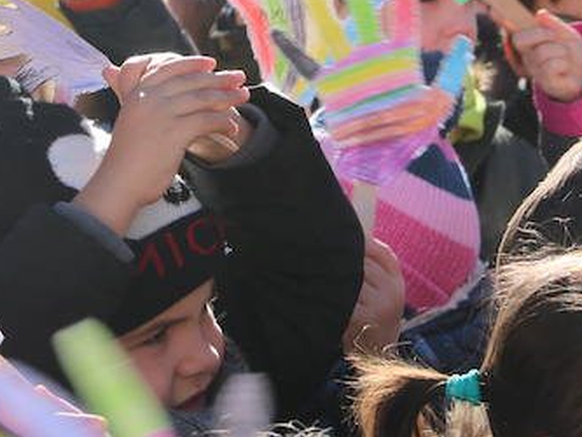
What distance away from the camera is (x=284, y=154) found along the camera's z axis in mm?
2158

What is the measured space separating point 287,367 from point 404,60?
41 cm

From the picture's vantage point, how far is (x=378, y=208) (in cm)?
258

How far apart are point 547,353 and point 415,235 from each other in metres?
0.76

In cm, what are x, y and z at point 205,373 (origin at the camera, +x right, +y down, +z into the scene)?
(-9, 16, 205)

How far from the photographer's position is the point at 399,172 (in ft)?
8.04

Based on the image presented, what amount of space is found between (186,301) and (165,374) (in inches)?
3.1

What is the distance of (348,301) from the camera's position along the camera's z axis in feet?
7.37

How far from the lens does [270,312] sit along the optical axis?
2263 mm

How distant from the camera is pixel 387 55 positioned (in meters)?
2.41

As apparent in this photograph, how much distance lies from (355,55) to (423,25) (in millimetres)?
664

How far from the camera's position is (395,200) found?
8.49 feet

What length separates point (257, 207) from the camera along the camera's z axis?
7.16ft

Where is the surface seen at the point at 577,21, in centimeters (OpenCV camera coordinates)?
(47, -32, 324)

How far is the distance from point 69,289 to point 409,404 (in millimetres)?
389

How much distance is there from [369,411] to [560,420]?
26cm

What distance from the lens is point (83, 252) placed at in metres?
1.89

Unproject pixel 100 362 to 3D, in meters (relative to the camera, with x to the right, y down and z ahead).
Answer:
(-0.14, 0.11, 1.49)
